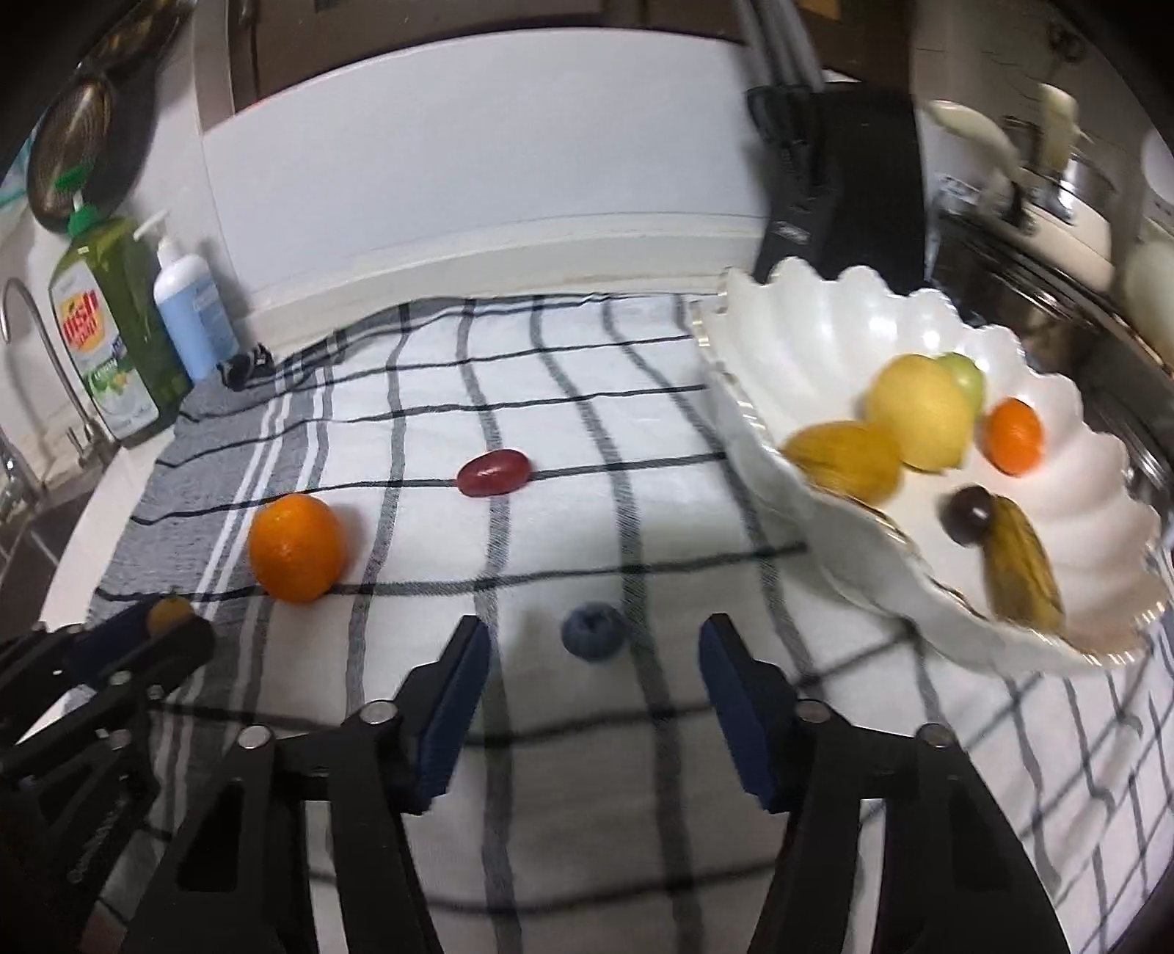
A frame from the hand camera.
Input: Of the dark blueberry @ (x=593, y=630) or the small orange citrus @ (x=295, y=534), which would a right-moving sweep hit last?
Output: the dark blueberry
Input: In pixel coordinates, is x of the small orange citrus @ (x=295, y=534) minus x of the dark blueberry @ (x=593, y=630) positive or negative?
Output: negative
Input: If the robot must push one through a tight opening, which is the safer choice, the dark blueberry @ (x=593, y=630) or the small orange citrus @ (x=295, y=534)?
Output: the dark blueberry
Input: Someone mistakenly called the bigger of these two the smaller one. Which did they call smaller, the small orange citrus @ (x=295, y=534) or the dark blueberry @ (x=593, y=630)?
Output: the small orange citrus
